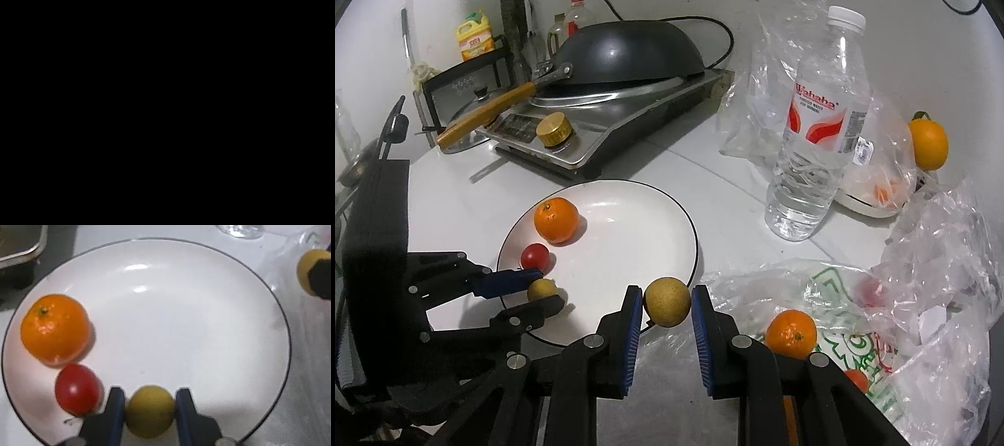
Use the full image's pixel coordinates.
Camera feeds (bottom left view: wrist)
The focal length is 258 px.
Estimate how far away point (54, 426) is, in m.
0.117
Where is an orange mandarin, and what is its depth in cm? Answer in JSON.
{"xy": [55, 328], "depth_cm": 13.7}
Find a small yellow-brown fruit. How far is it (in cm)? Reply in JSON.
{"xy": [150, 410], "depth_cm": 10.9}
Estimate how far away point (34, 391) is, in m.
0.131
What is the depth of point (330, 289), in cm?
8.9
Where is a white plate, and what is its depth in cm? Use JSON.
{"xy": [192, 321], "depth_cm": 17.7}
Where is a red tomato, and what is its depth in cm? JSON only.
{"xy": [79, 390], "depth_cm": 12.3}
